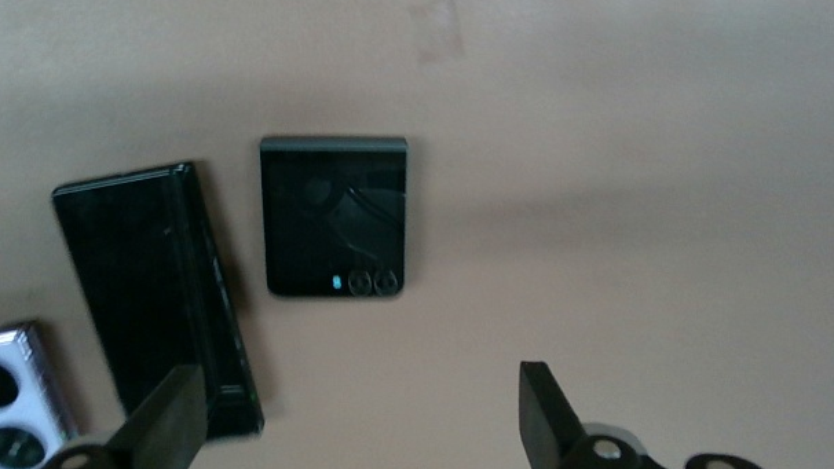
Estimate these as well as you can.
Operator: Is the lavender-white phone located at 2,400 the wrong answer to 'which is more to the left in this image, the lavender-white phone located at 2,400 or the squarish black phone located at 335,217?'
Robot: no
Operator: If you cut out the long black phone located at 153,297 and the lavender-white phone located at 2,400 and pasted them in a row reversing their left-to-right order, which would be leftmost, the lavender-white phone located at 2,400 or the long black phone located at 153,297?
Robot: the long black phone
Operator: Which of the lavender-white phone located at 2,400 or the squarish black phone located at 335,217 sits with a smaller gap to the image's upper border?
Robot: the squarish black phone
